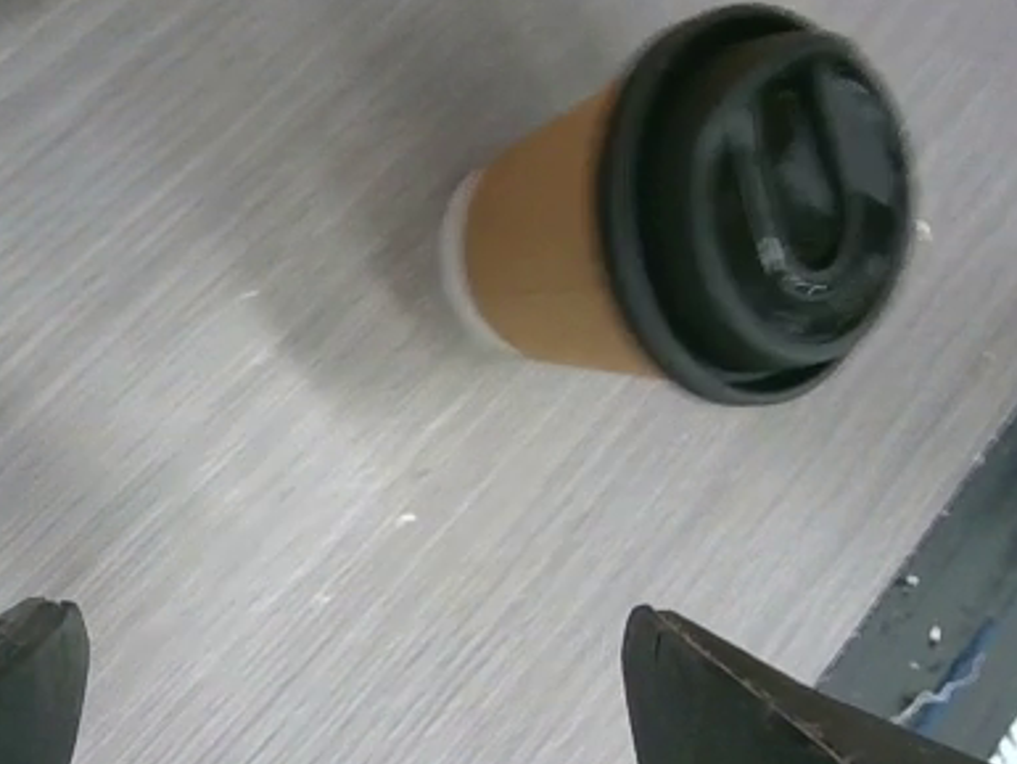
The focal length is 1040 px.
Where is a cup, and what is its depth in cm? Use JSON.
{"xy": [703, 228], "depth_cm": 21.2}
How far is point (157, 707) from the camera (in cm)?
27.2
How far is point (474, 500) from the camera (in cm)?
31.3
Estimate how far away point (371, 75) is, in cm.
28.6
